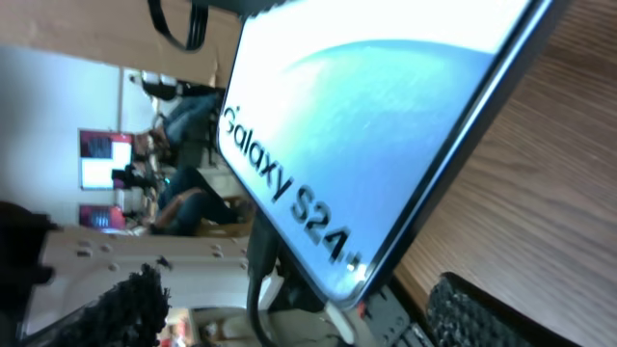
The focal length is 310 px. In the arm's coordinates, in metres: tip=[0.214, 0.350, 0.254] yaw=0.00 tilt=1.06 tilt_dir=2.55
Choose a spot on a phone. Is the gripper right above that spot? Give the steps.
Phone: pixel (371, 85)
Going straight down, the gripper lands at: (588, 233)
Gap right in the picture ≈ 0.040 m, ignoring height (the point only appears left of the landing spot because of the viewpoint)
Gap up in the picture ≈ 0.048 m
Picture right, in the arm's axes = (cos(yaw), sin(yaw)) = (cos(0.00), sin(0.00)) = (1.000, 0.000)
Picture up, in the arm's axes = (-sin(yaw), cos(yaw)) = (0.000, 1.000)
Move = gap right × picture right + gap up × picture up = 0.040 × (1.000, 0.000) + 0.048 × (0.000, 1.000) = (0.040, 0.048) m
Goal = tip + move = (0.214, 0.350) + (0.040, 0.048) = (0.254, 0.398) m
Length of the move = √(0.040² + 0.048²) = 0.062 m
Lined up (within 0.02 m)? 0.062 ≥ 0.02, so no
